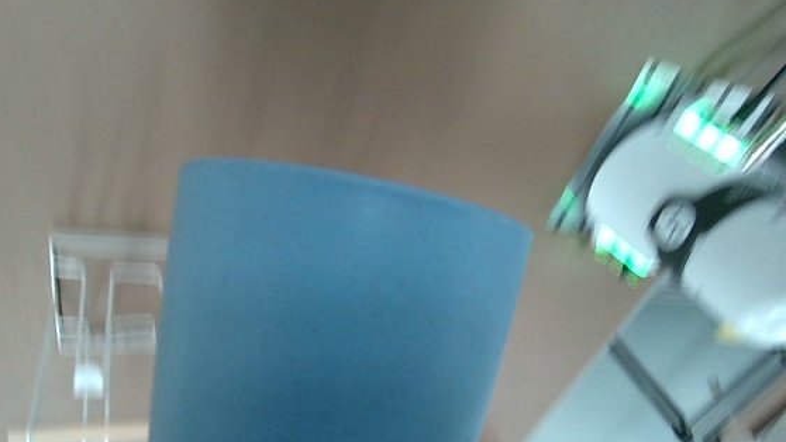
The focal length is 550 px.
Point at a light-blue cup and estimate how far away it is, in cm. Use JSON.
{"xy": [340, 304], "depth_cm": 7.9}
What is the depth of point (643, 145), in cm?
57.0
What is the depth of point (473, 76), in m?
0.491
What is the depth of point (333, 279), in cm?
7.8
